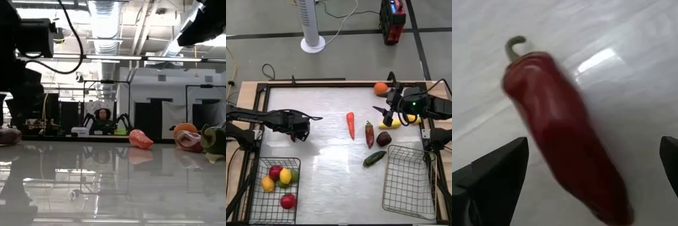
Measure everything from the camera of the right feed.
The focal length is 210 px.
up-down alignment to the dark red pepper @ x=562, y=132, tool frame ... 0.7 cm up
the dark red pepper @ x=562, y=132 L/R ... left
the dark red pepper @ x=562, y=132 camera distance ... 11.1 cm
